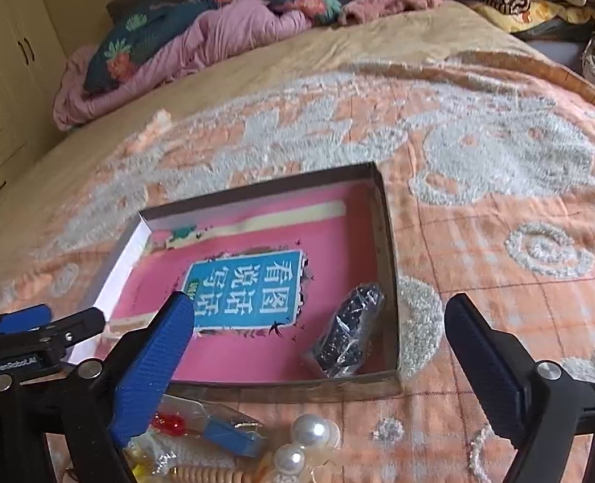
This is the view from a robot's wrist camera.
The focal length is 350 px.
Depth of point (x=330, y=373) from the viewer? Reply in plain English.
The range from the camera to point (x=330, y=373) is 202mm.
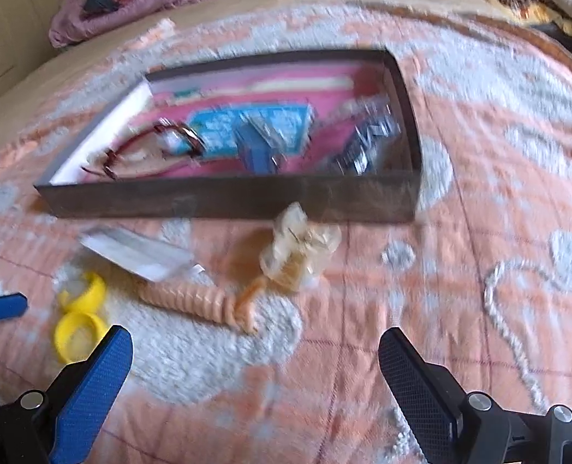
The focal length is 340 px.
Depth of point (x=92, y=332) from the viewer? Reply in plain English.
The range from the camera to point (x=92, y=332) is 172mm.
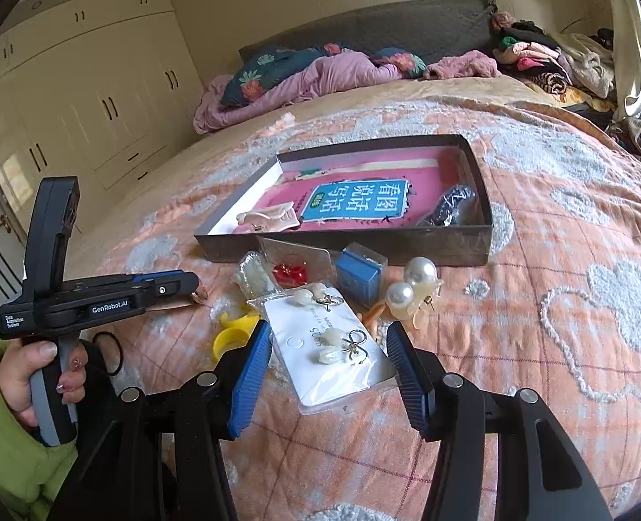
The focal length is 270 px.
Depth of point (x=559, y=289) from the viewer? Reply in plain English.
The range from the camera to point (x=559, y=289) is 142mm.
